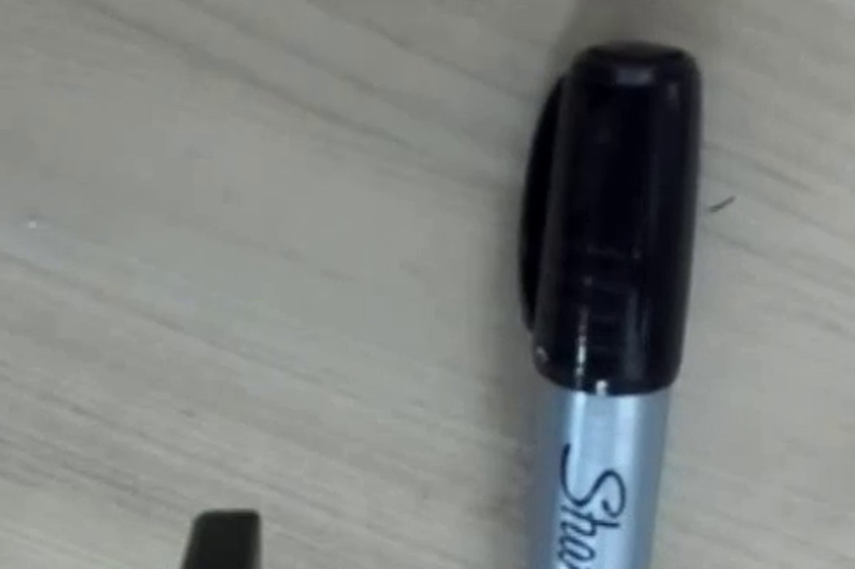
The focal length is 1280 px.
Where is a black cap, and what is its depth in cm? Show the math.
Pixel: (608, 228)
Edges: (596, 390), (621, 45)
Apparent span = √((621 - 596)² + (390 - 45)²) = 346 px
True span ≈ 5.1 cm
Distance from the camera = focal length · true span / apparent span = 1280 · 5.1 / 346 = 18.9 cm
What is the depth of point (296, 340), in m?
0.222
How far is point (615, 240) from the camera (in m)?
0.189
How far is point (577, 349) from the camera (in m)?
0.197
